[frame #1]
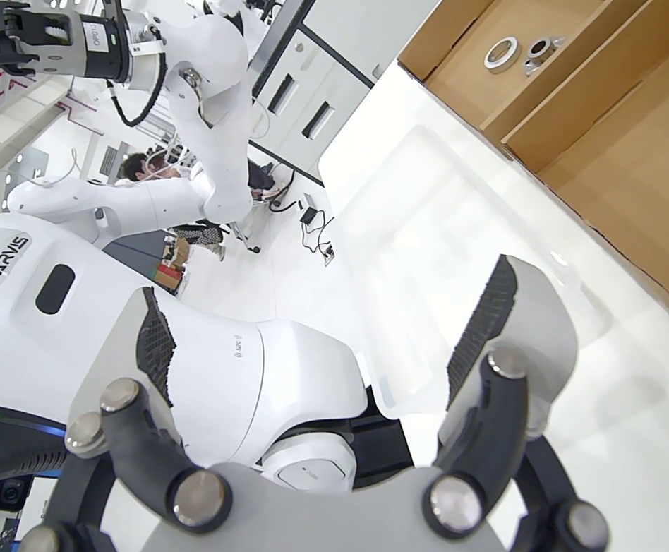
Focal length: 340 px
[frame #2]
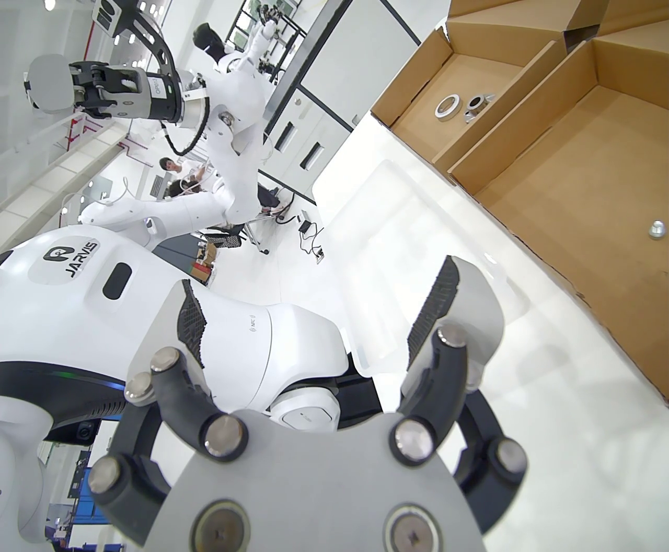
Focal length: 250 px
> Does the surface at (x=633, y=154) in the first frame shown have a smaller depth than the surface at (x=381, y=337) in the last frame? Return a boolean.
true
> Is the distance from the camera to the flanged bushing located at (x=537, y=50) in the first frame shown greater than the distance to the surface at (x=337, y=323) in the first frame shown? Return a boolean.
false
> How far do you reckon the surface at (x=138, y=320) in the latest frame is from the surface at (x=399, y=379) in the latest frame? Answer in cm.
38.3 cm
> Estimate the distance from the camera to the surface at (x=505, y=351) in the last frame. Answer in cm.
27.3 cm
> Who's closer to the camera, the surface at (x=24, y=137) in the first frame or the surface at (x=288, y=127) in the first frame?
the surface at (x=288, y=127) in the first frame
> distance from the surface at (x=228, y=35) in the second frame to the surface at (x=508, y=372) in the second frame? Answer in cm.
657.9 cm
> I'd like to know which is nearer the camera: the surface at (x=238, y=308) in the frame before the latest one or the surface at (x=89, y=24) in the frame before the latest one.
the surface at (x=89, y=24) in the frame before the latest one
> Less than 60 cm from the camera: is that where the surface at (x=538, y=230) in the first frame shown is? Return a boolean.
true
